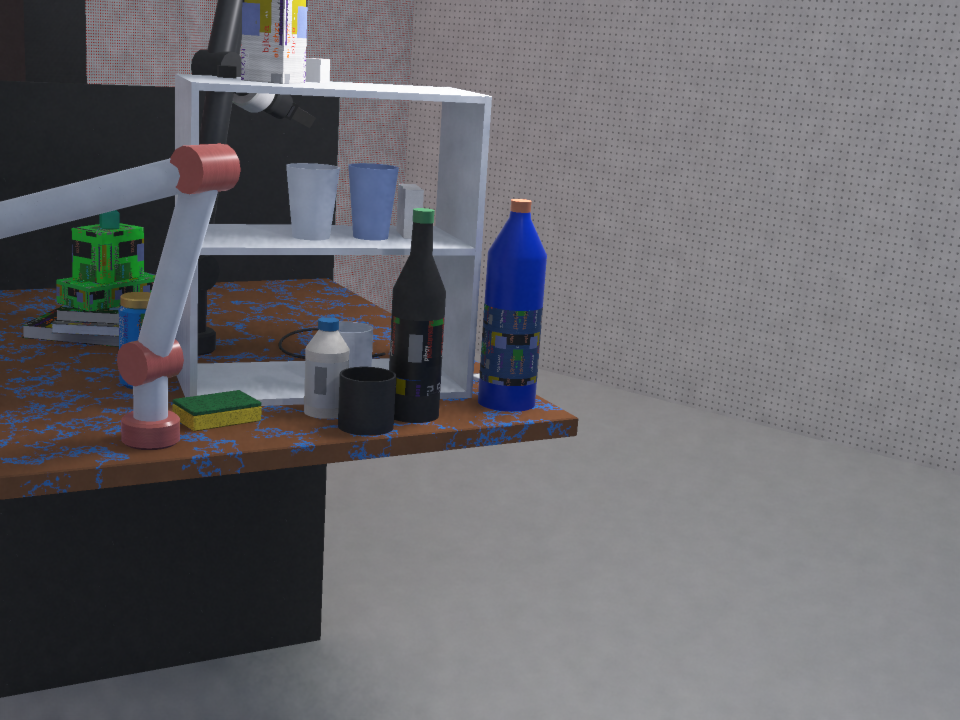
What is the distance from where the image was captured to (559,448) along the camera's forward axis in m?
4.432

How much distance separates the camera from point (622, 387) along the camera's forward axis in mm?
5217

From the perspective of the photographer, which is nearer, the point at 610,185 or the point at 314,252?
the point at 314,252

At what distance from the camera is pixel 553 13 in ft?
16.763

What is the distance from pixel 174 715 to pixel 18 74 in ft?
5.135

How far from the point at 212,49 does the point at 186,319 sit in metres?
0.478

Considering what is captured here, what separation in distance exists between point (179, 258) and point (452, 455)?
2820 millimetres

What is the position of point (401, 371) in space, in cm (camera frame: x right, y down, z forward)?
(-11.1, 1.6, 176.3)

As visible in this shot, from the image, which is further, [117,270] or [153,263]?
[153,263]

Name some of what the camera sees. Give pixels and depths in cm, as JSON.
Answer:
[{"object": "cup", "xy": [372, 199], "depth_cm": 184.3}, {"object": "sponge", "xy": [217, 410], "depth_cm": 169.3}]

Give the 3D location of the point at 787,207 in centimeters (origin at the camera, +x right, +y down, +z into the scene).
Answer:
(115.0, -57.0, 464.8)

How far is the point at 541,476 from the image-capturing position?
4142 millimetres

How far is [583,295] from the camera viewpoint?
17.241ft

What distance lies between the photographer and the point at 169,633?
276.7cm

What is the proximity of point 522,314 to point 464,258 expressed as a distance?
0.480 feet

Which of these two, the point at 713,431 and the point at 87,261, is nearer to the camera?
the point at 87,261

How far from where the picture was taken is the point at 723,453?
14.757ft

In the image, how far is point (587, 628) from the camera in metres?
3.104
